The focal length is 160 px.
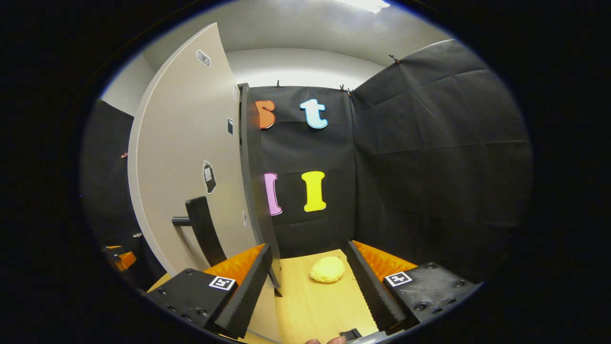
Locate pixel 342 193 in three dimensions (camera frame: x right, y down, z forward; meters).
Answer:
(0.228, 0.130, 0.942)

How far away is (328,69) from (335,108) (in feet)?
1.600

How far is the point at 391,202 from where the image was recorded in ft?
2.232

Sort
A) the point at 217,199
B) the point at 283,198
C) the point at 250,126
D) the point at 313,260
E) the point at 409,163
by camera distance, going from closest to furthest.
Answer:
the point at 217,199, the point at 250,126, the point at 409,163, the point at 313,260, the point at 283,198

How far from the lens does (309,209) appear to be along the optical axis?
0.897m

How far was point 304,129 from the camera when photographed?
0.897m

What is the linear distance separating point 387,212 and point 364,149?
0.437 m

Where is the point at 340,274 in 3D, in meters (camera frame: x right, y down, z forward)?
(0.136, 0.456, 0.487)

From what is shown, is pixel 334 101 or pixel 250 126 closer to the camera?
pixel 250 126

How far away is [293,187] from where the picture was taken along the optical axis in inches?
34.61

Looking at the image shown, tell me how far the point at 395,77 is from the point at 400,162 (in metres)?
0.518

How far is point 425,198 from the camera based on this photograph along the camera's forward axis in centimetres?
49.2

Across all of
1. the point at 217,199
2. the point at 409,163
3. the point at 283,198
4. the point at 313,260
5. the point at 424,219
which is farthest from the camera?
the point at 283,198

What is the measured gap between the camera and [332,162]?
93.3 centimetres

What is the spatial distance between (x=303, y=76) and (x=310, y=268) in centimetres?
140.0

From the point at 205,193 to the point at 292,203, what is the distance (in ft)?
2.402

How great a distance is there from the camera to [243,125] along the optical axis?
357 mm

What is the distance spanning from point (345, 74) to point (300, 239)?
1.492 m

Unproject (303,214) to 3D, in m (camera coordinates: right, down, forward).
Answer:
(-0.019, 0.263, 0.888)

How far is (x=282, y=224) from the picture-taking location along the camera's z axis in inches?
33.78

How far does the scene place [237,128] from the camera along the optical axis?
340mm

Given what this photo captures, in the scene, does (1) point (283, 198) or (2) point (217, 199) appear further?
(1) point (283, 198)
